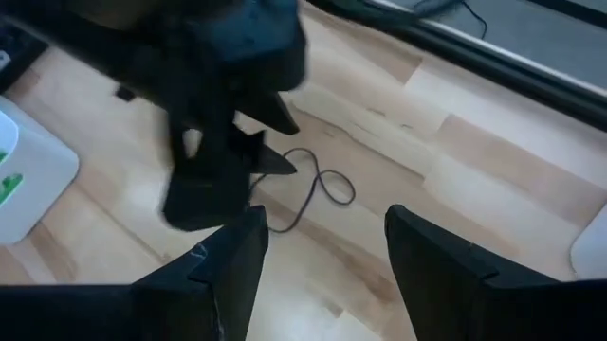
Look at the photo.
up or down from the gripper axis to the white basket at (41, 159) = down
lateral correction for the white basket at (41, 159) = left
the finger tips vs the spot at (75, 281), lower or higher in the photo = higher
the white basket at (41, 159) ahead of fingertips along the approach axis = 20.1 cm
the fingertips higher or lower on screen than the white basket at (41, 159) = lower
